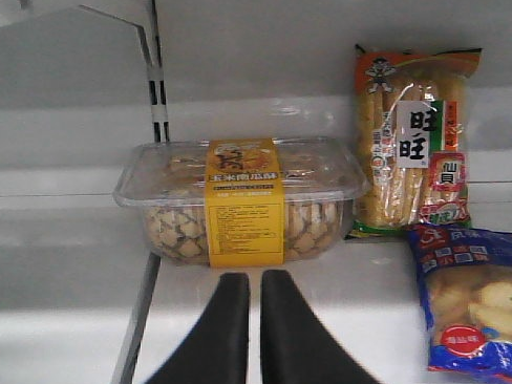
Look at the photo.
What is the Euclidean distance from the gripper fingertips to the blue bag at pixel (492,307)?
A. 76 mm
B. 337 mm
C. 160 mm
B. 337 mm
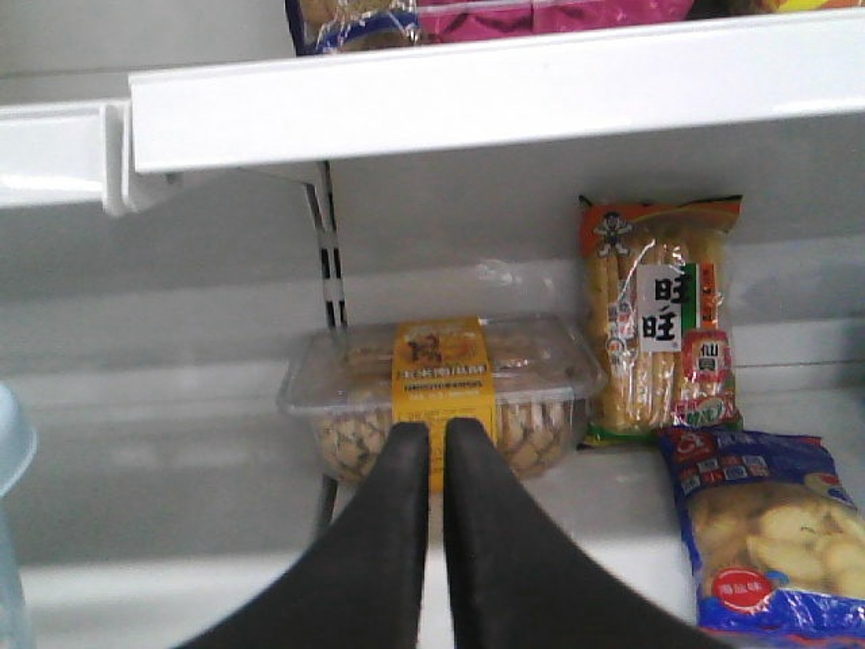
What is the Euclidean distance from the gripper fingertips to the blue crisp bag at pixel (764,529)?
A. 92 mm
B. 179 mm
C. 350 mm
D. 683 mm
C. 350 mm
